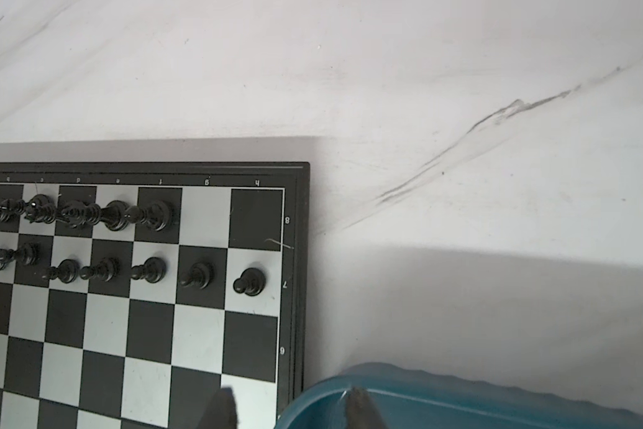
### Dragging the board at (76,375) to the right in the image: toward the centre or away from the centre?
Toward the centre

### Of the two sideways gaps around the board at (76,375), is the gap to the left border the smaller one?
Yes

